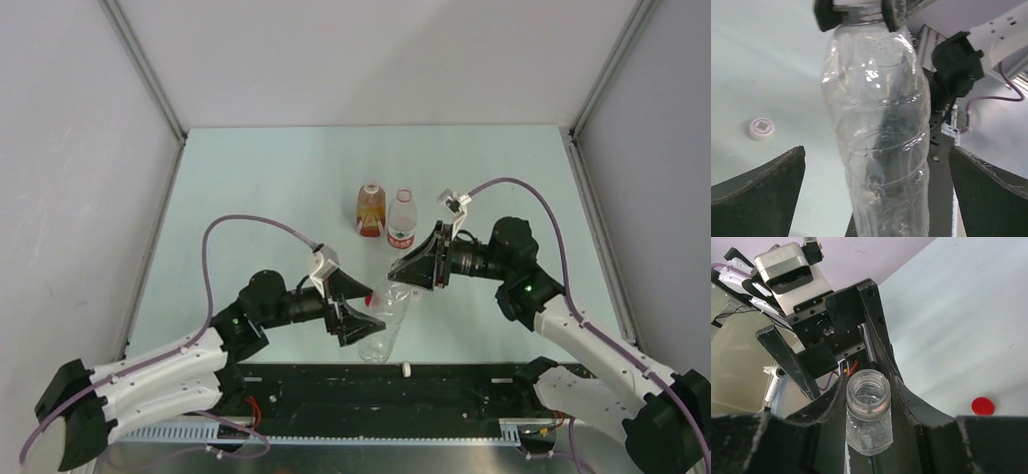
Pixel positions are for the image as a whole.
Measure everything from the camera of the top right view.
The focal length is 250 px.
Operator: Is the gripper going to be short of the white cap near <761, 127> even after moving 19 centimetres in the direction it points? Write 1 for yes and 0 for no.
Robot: 0
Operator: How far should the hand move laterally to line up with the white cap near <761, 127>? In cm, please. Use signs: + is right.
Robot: -15.4
